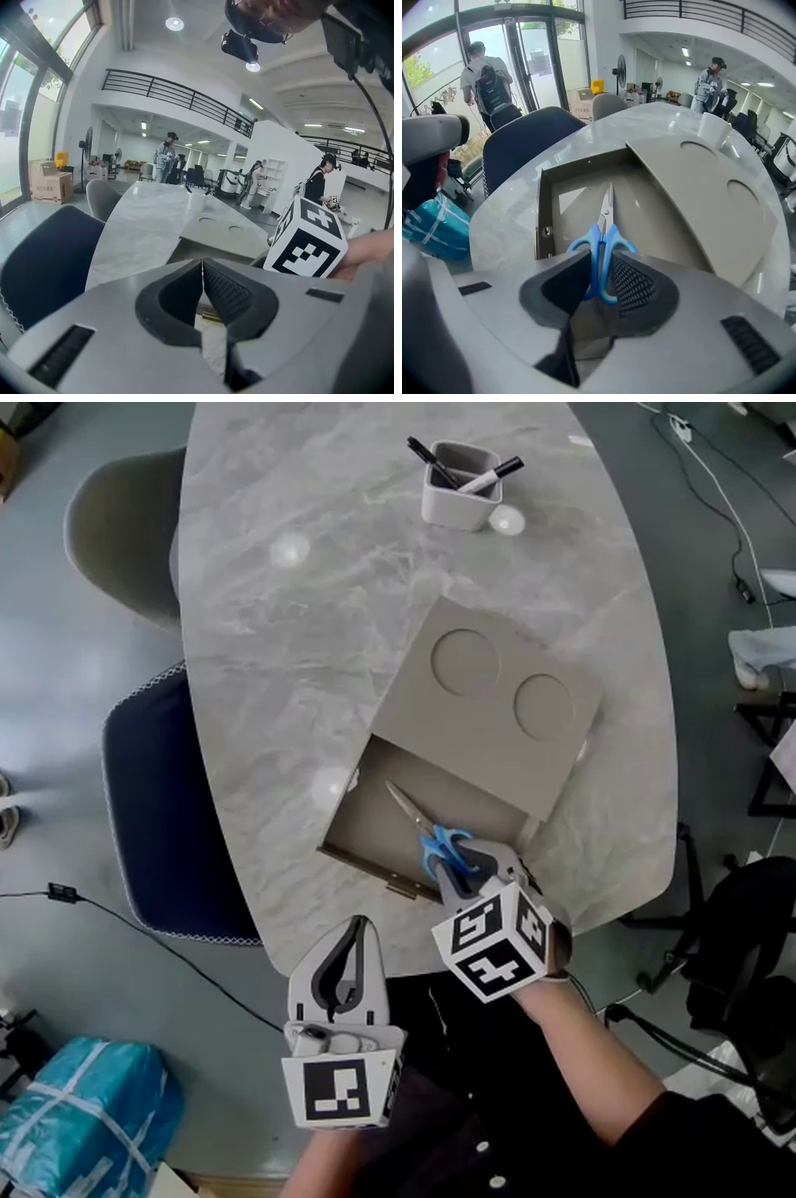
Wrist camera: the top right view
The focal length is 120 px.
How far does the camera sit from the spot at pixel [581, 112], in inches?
86.5 inches

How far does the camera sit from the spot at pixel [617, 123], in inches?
14.5 inches

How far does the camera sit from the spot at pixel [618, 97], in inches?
22.7 inches

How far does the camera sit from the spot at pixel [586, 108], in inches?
81.3 inches

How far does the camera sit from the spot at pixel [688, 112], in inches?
19.5 inches

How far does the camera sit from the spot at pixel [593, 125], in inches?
14.7 inches

